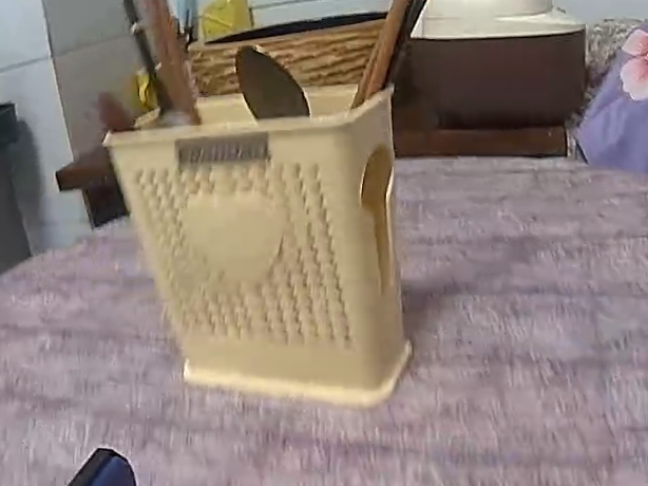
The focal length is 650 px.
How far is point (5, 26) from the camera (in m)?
0.911
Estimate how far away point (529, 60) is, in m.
0.760
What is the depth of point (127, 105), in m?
1.152
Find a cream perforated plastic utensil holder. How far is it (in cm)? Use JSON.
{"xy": [262, 226], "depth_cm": 30.4}
